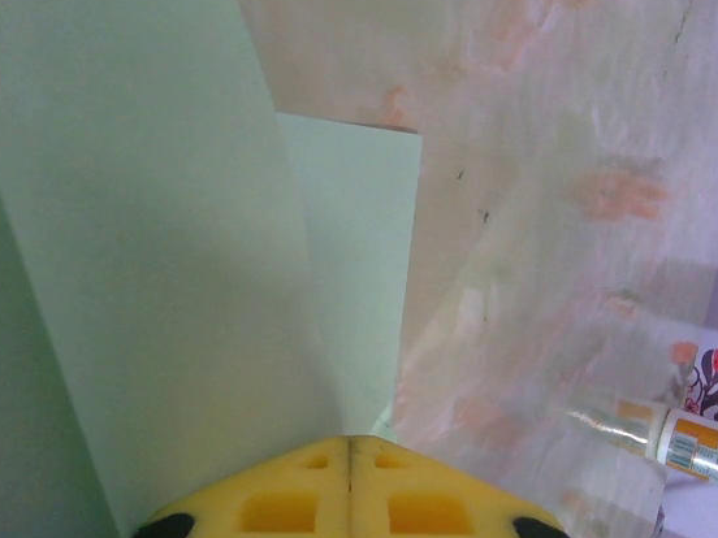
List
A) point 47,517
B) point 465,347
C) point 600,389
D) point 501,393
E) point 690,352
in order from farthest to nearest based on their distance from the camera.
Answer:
point 690,352, point 600,389, point 501,393, point 465,347, point 47,517

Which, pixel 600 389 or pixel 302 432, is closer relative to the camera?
pixel 302 432

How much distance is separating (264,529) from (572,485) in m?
0.22

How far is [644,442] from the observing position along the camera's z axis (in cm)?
38.4

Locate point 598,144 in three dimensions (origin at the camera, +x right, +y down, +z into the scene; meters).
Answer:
(0.082, -0.042, 0.176)

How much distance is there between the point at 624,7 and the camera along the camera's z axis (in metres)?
0.17

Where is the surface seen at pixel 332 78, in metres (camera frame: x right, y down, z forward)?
(-0.004, -0.029, 0.078)

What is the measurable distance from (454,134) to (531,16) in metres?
0.04

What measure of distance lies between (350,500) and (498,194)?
8.4 centimetres

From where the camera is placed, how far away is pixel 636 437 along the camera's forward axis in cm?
35.4

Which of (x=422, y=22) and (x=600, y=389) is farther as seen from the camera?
(x=600, y=389)

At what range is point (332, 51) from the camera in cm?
7.7

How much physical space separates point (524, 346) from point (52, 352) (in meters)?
0.14

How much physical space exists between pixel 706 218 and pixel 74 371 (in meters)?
0.46

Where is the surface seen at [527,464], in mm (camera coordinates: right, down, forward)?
(60, 70, 184)

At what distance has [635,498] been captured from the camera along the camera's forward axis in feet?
1.33

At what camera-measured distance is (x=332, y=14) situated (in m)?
0.07

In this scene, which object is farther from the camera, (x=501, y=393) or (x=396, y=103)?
(x=501, y=393)

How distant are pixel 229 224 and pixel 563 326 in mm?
150

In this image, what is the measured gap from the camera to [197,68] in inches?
2.39

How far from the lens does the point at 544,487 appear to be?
0.21 m

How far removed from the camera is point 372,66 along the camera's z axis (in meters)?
0.08

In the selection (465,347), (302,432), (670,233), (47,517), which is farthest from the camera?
(670,233)
